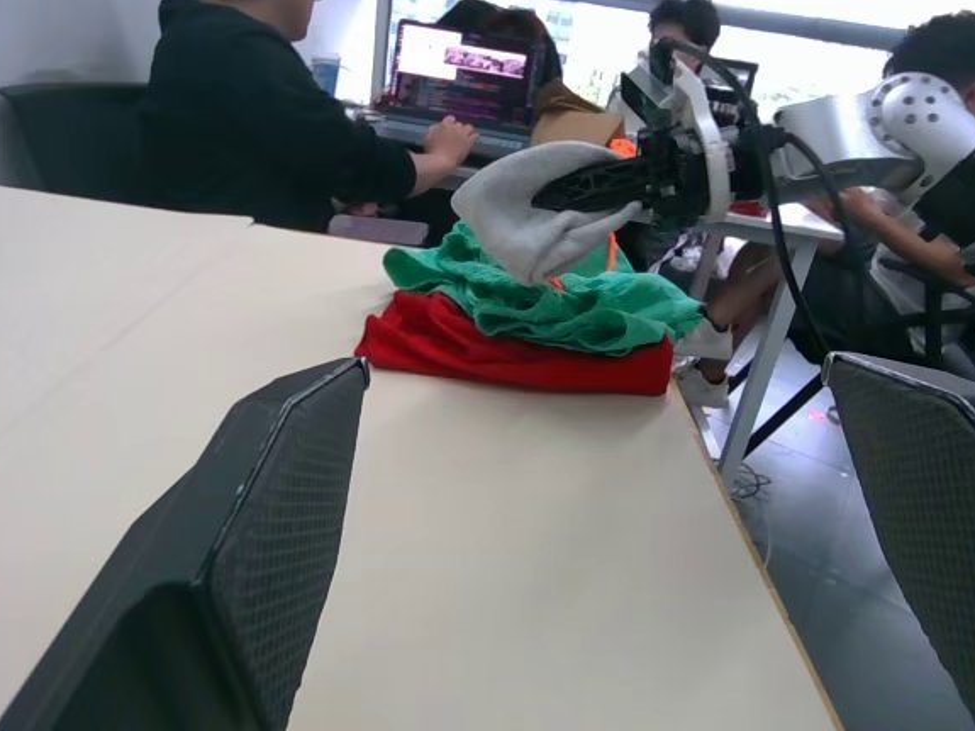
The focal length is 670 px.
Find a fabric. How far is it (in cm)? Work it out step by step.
Position in the image: (424, 336)
Edges: (367, 325), (671, 367)
Size in the image = sqrt((671 - 367)^2 + (367 - 325)^2) = 307 px
True size: about 21.8 cm
Distance from the camera = focal length * true size / size in the image = 670 * 21.8 / 307 = 47.6 cm
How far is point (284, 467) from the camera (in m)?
0.069
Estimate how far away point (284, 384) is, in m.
0.081
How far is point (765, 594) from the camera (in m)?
0.320
